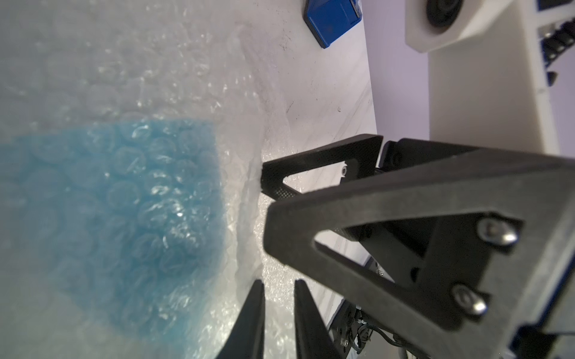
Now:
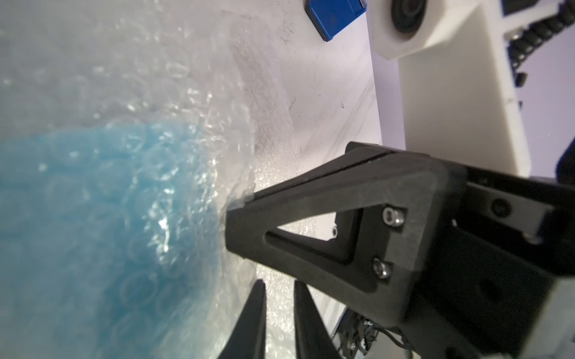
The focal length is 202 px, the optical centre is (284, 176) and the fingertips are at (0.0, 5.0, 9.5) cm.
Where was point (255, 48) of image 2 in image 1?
[255, 55]
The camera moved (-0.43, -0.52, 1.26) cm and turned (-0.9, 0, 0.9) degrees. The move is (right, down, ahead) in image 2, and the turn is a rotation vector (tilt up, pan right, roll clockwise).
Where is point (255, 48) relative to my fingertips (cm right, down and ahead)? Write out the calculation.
Match in image 1: (255, 55)
Lens distortion: small
Without the rotation = (255, 55) rotated by (0.9, 0, -0.9) degrees = (253, 51)
Parallax in y = 51 − 48 = 3 px, too small to triangulate
Depth ≈ 20.8 cm
Right of the camera ≈ -2.9 cm
Down from the camera ≈ -12.4 cm
Offset = (right, down, depth) − fingertips = (-2.9, -12.4, 20.8) − (0.0, 5.0, 9.5) = (-2.9, -17.4, 11.3) cm
Would the fingertips close on that exact spot? no
